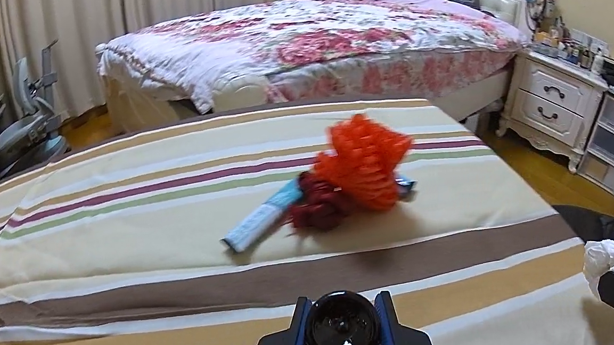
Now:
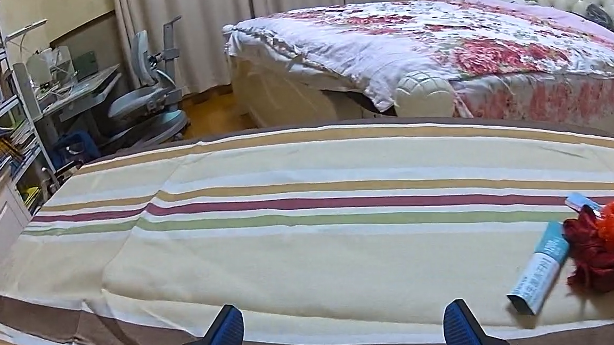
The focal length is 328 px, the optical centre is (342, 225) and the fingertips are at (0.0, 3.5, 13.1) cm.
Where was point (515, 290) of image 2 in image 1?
[226, 235]
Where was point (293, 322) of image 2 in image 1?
[81, 282]
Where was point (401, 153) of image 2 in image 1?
[187, 145]
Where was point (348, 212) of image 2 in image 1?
[132, 199]
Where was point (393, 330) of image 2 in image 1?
[138, 276]
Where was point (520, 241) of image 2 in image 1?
[257, 198]
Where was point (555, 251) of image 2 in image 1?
[281, 200]
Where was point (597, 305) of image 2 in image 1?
[318, 241]
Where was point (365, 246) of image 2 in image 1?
[136, 222]
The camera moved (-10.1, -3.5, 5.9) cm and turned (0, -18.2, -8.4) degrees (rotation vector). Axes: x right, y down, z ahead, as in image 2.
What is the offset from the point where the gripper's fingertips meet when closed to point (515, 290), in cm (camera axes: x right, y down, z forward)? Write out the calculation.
Same point in image 1: (226, 235)
Lens distortion: too large to triangulate
Depth ~ 15.7 cm
Right of the camera ~ 9.4 cm
Down from the camera ~ 3.5 cm
From the fingertips = (right, down, depth) - fingertips = (9.4, 3.5, 15.7) - (0.0, 3.5, 13.1) = (9.4, 0.0, 2.6) cm
Between the fingers? no
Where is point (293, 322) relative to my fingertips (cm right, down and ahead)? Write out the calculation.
Same point in image 1: (81, 282)
Lens distortion: too large to triangulate
Depth ~ 16.8 cm
Right of the camera ~ -2.7 cm
Down from the camera ~ 5.2 cm
From the fingertips = (right, down, depth) - fingertips = (-2.7, 5.2, 16.8) - (0.0, 3.5, 13.1) = (-2.7, 1.7, 3.7) cm
Between the fingers? no
